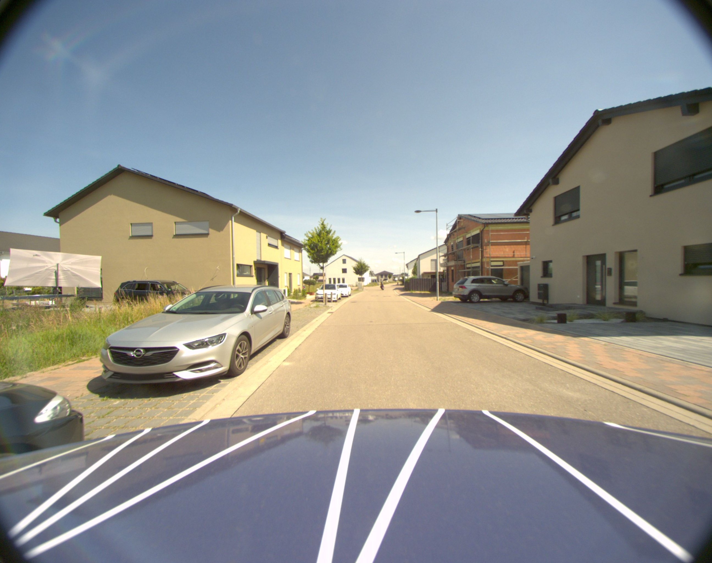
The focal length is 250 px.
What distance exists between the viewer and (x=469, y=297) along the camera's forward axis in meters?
15.2

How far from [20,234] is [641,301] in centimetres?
6473

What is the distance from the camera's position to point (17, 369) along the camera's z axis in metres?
4.43

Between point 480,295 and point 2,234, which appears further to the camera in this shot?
point 2,234

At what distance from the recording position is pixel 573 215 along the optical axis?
13.7 meters

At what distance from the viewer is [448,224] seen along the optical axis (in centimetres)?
2616

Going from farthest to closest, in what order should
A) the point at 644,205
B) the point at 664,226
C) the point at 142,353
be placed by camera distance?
1. the point at 644,205
2. the point at 664,226
3. the point at 142,353

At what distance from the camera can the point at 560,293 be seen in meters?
12.1

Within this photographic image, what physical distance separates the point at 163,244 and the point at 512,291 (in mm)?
21820

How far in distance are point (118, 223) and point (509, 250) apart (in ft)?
90.7

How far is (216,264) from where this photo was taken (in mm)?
15587

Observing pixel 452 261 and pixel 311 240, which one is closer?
pixel 311 240

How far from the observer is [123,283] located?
16081 mm

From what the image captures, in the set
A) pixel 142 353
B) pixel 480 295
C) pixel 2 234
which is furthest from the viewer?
pixel 2 234

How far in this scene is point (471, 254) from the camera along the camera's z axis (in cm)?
2264

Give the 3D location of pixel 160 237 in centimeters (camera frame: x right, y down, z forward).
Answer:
(-1244, -298, 1582)

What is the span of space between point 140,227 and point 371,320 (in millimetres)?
16270

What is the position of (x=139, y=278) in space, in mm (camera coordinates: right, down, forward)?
(-13914, -350, 15981)

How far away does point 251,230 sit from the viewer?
715 inches

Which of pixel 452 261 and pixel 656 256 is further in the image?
pixel 452 261

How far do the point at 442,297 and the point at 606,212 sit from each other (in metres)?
12.2

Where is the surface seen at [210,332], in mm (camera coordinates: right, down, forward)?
(-2307, 761, 3936)

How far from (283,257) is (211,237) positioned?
8.93 metres
